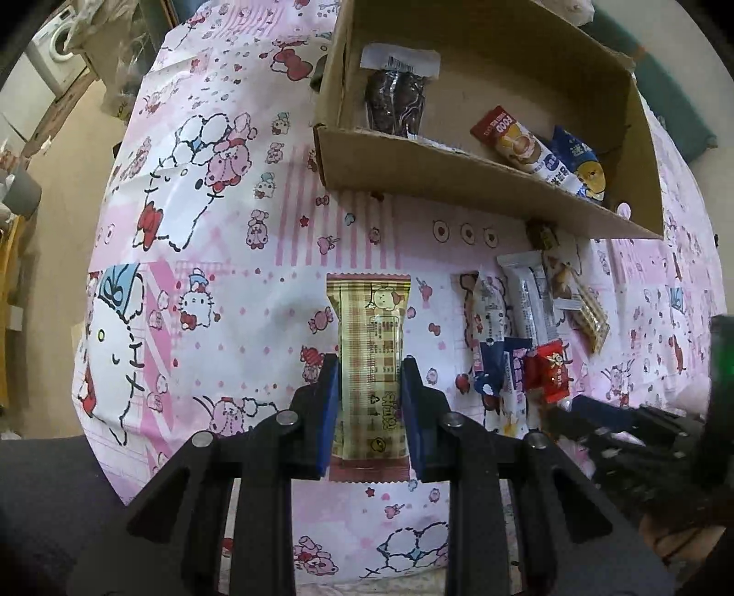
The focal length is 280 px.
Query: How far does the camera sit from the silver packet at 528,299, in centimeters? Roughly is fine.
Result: 18
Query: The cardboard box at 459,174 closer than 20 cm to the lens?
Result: Yep.
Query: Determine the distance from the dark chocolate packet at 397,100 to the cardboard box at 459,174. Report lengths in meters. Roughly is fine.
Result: 0.11
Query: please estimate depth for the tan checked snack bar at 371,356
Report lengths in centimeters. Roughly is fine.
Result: 11
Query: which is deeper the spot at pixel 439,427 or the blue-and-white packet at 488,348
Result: blue-and-white packet at 488,348
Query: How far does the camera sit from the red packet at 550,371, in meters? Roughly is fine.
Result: 0.16
